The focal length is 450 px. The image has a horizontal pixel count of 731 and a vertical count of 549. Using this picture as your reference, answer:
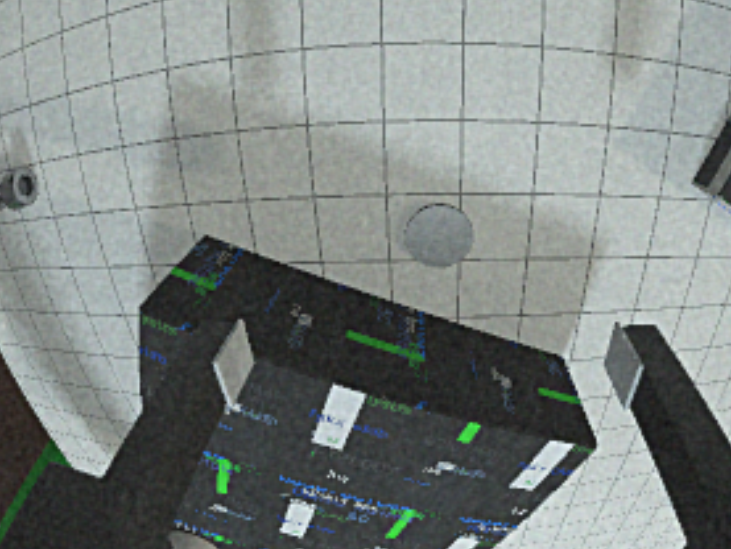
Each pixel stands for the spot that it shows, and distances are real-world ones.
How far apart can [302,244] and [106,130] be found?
9.6 centimetres

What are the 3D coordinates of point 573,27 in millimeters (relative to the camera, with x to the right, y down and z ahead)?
(66, -83, 120)

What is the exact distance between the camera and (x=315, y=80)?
0.462 feet

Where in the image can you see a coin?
(439,236)

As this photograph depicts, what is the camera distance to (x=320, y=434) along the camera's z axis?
14.2 cm

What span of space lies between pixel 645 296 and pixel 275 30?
0.596 ft

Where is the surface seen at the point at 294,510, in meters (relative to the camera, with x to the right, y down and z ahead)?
(-0.034, 0.099, 0.170)

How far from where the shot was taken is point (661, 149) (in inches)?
5.31

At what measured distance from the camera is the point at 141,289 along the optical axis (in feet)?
0.63

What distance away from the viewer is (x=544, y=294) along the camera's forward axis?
0.559 feet

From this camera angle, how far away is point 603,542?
275mm

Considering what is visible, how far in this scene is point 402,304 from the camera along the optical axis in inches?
7.03

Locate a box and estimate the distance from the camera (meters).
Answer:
[362, 423], 0.138 meters

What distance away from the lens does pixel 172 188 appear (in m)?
0.17
